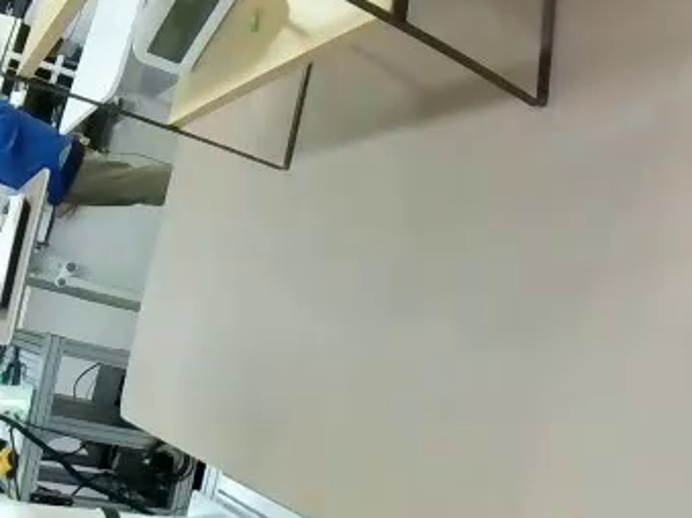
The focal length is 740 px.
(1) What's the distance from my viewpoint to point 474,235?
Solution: 605 mm.
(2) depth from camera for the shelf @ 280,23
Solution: 614 mm.
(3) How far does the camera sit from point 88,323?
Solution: 3126 mm.
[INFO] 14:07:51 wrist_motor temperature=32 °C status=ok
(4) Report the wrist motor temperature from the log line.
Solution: 32 °C
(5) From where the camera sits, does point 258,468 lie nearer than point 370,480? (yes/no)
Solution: No.
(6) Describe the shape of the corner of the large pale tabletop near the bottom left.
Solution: The corner is rounded off rather than sharp.
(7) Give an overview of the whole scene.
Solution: A large, bare, greyish-beige surface fills most of the view, with a light wooden board and thin dark metal frame pieces at the top. Along the left side is a cluttered workspace with metal framing, cables and equipment. Someone in a blue top and khaki trousers is partly visible there too.
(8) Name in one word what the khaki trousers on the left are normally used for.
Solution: Wearing
